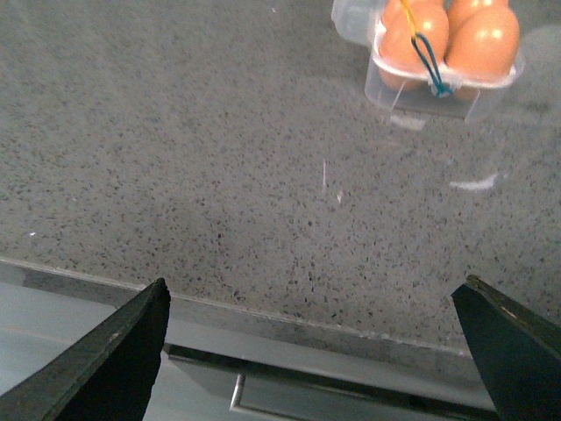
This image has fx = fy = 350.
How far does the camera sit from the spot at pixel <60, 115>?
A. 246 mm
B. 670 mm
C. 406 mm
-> A
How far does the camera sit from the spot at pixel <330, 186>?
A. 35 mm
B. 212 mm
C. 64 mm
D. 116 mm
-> B
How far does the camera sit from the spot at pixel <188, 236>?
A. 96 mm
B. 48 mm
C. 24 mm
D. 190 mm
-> D
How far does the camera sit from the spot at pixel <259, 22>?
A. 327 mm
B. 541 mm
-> A
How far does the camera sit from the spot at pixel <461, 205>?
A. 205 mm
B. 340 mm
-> A
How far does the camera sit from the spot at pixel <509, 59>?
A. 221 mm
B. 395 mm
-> A
